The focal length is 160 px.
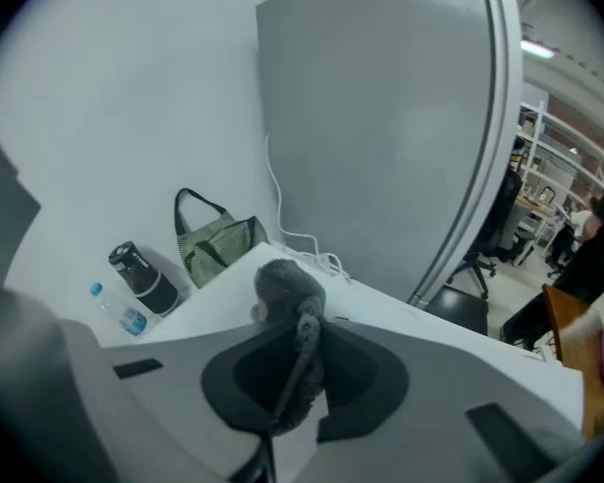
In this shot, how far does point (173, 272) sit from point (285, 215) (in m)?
0.401

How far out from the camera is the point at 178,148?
1.025 feet

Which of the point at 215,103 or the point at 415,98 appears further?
the point at 215,103

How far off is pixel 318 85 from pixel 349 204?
0.300m

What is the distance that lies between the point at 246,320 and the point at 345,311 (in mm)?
91

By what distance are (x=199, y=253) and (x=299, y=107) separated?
0.410 metres

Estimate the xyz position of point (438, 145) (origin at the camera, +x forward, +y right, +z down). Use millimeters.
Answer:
(233, 268, -189)

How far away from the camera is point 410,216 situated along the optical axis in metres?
0.350

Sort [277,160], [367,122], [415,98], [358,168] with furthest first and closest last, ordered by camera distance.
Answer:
1. [277,160]
2. [358,168]
3. [367,122]
4. [415,98]

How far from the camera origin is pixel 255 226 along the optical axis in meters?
0.411

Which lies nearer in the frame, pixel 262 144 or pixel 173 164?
pixel 173 164

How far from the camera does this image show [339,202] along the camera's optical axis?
43.1cm

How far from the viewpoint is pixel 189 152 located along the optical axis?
337mm

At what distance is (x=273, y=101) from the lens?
1.114 ft

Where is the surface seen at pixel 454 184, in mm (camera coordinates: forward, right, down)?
(254, 321, -119)

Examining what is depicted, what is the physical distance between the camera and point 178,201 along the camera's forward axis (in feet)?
1.193

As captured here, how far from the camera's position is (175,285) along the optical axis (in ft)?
1.379

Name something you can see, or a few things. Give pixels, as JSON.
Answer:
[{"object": "grey cloth", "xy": [284, 291]}]
